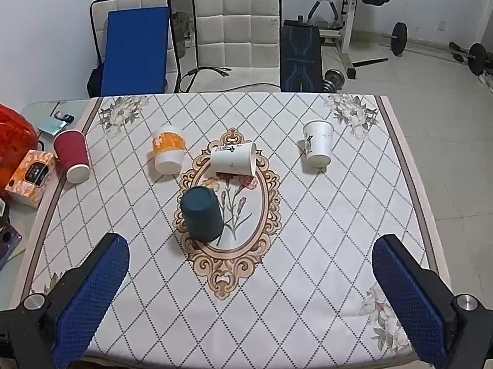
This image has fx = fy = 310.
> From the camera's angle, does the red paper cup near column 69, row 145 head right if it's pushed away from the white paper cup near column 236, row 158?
no
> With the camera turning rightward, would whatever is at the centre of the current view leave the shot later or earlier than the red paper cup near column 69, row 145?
later
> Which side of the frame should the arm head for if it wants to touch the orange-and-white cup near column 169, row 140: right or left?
left
